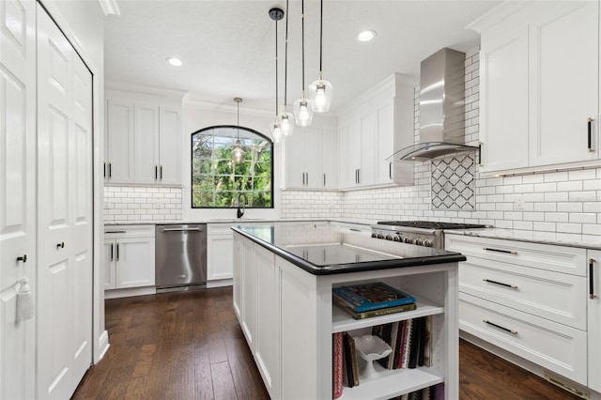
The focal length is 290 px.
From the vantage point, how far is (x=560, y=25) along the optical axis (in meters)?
2.00

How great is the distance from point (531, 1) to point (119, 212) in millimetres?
4973

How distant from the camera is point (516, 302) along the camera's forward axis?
1.99 metres

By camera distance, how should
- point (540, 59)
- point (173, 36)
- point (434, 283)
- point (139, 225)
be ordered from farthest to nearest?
1. point (139, 225)
2. point (173, 36)
3. point (540, 59)
4. point (434, 283)

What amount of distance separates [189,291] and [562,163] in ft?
13.4

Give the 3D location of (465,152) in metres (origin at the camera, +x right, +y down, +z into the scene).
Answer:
(1.72, -0.50, 3.02)

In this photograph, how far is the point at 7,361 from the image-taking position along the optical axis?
3.69ft

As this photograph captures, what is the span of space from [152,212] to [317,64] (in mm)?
3081

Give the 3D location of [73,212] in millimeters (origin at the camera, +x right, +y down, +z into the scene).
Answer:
(-1369, 77, 1739)

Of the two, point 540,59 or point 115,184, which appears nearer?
point 540,59

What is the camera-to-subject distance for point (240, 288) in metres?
2.46

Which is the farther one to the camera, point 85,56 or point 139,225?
point 139,225

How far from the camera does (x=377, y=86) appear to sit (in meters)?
3.86

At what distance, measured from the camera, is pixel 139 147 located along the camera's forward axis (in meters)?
3.88

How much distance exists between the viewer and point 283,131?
246 centimetres

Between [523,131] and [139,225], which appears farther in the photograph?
[139,225]

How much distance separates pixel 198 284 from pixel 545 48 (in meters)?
4.31

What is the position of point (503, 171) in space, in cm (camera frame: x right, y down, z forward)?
(170, -24, 241)

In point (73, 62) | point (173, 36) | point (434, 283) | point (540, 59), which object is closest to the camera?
point (434, 283)

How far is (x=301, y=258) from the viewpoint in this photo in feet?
3.74

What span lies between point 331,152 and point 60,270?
162 inches

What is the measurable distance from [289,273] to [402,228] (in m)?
2.02

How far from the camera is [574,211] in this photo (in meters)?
2.17
